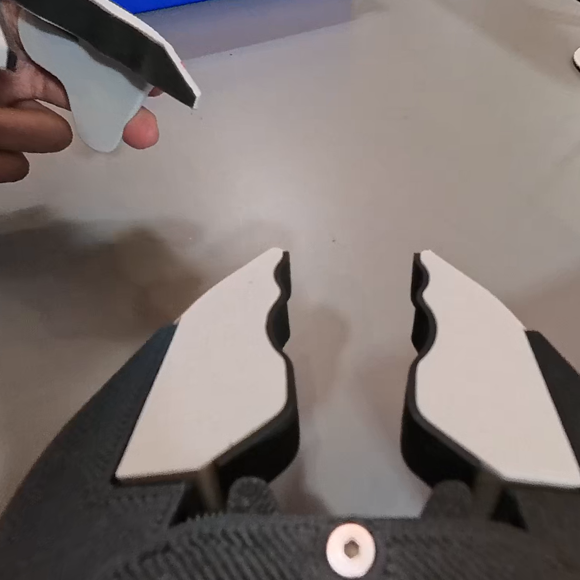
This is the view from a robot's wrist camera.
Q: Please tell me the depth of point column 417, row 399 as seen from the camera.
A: Roughly 0.074 m.
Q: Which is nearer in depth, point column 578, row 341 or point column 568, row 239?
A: Point column 578, row 341.
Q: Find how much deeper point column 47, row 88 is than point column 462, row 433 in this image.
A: Roughly 0.128 m.
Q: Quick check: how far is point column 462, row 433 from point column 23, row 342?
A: Roughly 0.207 m.
